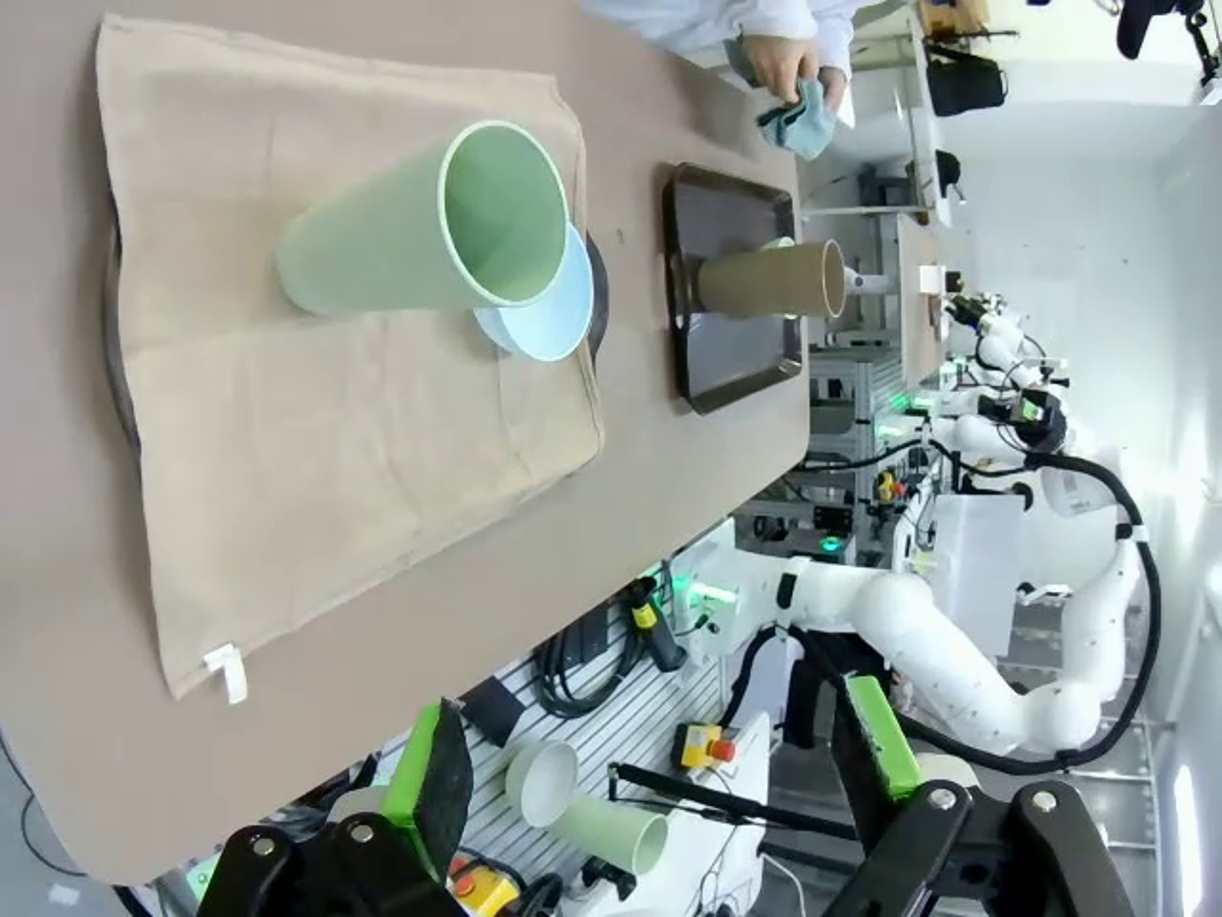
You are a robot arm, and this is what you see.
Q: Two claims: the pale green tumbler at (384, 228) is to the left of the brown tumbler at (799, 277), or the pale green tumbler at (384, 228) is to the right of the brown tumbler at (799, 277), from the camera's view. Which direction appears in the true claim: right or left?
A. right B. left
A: B. left
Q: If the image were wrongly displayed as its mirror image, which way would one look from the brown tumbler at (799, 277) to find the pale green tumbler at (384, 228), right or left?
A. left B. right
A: B. right
